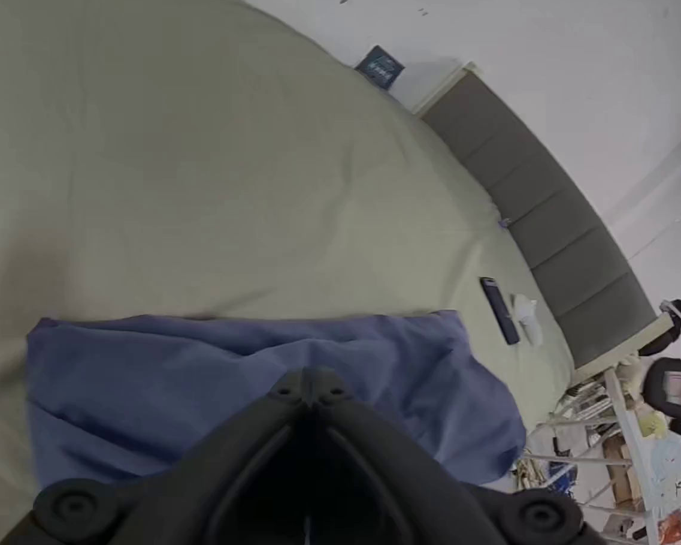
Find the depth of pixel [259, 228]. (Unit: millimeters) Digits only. 291
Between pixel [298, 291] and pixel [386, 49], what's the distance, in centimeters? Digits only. 117.1
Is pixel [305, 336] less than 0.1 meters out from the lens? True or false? False.
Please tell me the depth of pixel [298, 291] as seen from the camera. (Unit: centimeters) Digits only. 28.6
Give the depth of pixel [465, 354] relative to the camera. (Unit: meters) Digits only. 0.307
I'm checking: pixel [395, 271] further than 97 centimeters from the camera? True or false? False.
